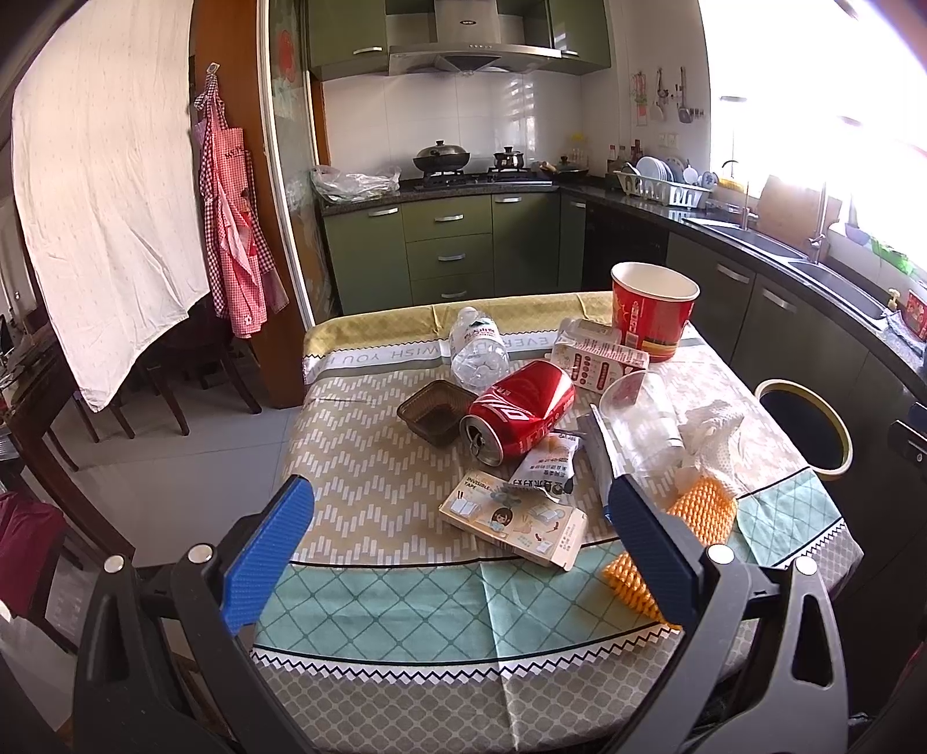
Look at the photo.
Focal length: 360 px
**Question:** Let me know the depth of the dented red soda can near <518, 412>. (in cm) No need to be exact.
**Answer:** 31 centimetres, roughly.

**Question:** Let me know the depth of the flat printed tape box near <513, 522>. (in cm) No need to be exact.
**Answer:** 27 centimetres, roughly.

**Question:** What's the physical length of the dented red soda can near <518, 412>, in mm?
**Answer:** My estimate is 122 millimetres.

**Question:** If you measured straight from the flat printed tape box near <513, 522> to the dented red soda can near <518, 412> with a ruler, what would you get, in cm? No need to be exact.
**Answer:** Looks like 10 centimetres.

